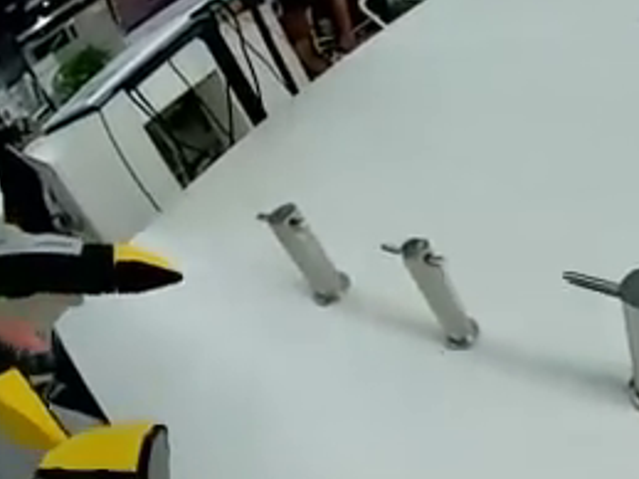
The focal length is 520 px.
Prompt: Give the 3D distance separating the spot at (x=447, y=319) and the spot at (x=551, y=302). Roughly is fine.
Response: About 53 mm.

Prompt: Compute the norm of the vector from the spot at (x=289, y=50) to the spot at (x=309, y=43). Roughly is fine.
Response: About 102 mm.

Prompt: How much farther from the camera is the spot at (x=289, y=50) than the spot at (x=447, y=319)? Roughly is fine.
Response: About 2033 mm.

